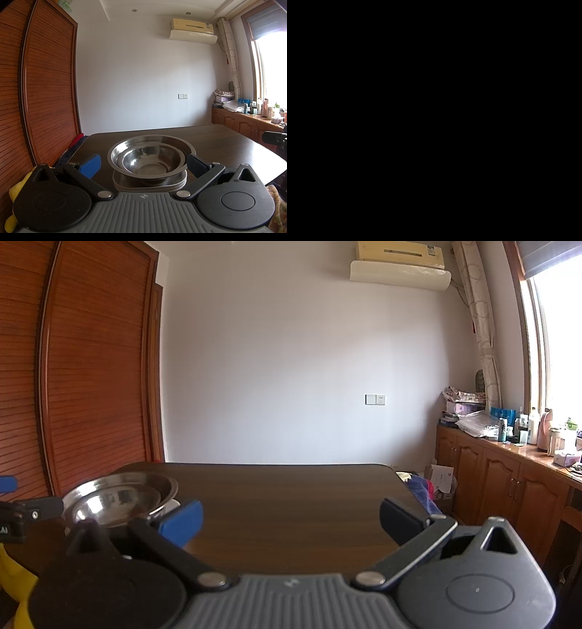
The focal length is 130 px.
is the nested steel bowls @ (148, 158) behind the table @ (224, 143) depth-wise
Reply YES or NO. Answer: NO
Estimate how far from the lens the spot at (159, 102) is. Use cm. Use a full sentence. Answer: Along the camera's viewing axis, the spot at (159, 102) is 212 centimeters out.
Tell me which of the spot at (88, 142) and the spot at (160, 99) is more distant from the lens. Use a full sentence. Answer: From the camera's viewpoint, the farther of the spot at (88, 142) and the spot at (160, 99) is the spot at (160, 99).
